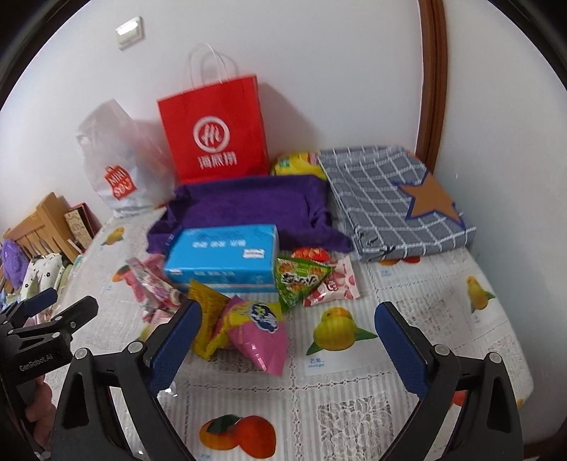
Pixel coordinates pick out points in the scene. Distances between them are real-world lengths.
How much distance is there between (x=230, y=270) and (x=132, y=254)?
283mm

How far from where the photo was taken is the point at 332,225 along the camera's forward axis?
39.9cm

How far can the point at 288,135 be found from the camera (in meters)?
0.54

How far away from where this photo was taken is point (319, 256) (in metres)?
0.29

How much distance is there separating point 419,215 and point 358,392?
0.33 metres

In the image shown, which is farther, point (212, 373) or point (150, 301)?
point (150, 301)

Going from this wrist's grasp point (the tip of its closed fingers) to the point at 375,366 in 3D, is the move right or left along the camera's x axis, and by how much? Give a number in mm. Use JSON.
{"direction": "right", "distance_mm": 98}

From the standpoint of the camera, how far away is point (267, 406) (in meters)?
0.18

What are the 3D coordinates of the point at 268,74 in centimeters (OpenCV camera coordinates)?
(-4.7, -40.9, 42.1)

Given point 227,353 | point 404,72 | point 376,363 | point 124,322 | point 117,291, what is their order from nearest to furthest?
point 376,363, point 227,353, point 124,322, point 117,291, point 404,72

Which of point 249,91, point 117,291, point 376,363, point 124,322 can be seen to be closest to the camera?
point 376,363

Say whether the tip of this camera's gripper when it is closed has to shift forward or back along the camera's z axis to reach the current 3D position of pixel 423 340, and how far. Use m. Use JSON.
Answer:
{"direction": "back", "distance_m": 0.058}

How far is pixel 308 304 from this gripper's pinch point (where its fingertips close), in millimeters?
157

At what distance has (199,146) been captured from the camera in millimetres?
443

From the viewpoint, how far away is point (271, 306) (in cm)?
23.2

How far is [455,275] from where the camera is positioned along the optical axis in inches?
10.99

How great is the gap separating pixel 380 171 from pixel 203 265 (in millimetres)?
432

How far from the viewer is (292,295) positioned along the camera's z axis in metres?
0.27

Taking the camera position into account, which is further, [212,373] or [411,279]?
[411,279]

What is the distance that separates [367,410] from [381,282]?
18.0 cm

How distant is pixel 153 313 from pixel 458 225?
535 mm

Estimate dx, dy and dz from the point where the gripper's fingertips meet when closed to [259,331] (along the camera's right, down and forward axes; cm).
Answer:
(-2.7, 4.5, 5.8)

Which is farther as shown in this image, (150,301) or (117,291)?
(117,291)

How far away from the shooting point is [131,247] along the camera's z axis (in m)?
0.40

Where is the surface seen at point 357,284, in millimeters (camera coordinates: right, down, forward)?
(98, 61, 294)

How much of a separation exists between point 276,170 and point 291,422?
1.609 ft

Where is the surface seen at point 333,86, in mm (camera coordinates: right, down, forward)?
(118, -395, 446)
